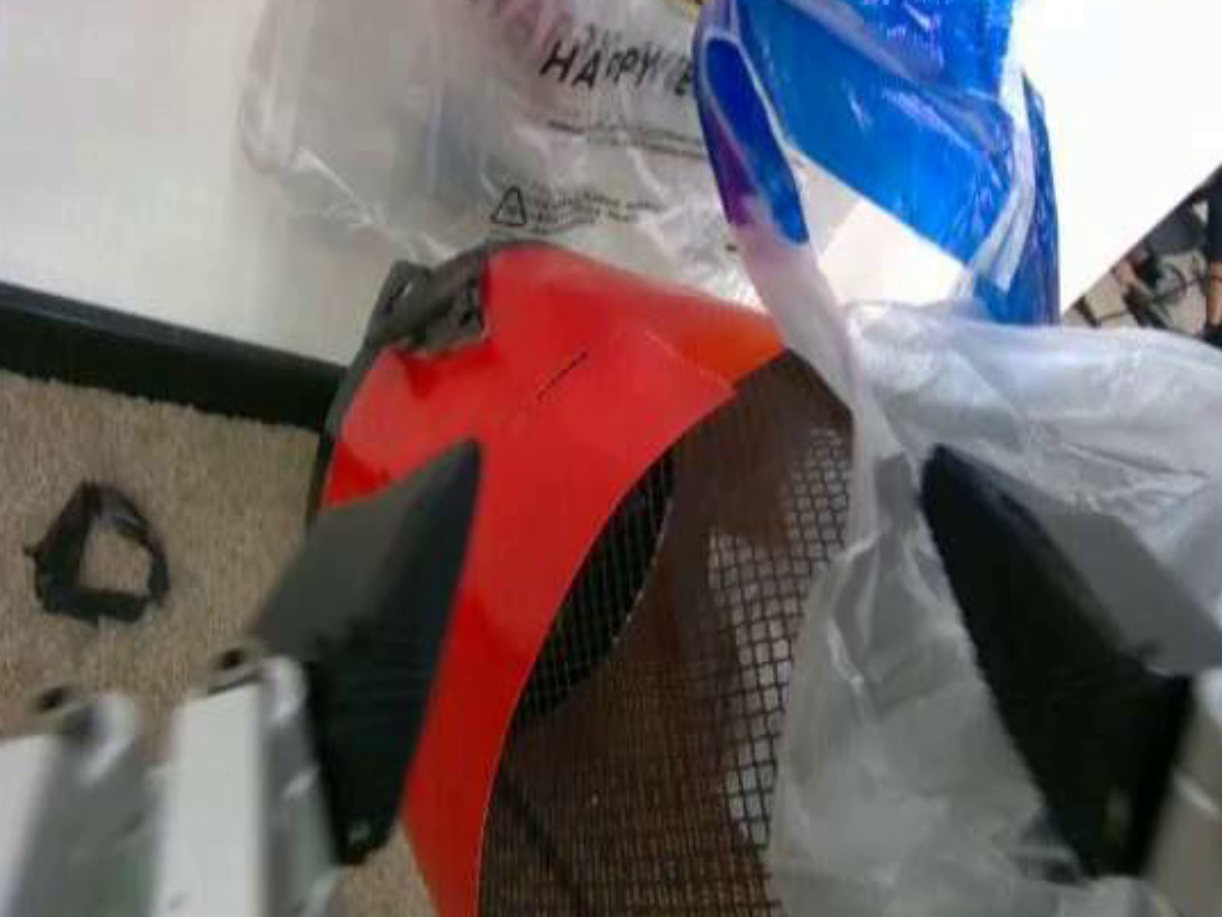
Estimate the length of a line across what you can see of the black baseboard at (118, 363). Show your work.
True size ≈ 4.2 cm
Edges: (112, 390), (129, 316)
Size in the image = √((129 - 112)² + (390 - 316)²) = 76 px
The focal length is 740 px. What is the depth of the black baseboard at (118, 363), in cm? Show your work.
Distance = focal length × true size / size in the image = 740 × 4.2 / 76 = 40.9 cm
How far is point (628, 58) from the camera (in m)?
0.340
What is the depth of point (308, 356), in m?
0.474
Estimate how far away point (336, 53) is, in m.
0.287
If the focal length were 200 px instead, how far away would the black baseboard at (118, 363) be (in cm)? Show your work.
Distance = focal length × true size / size in the image = 200 × 4.2 / 76 = 11.1 cm
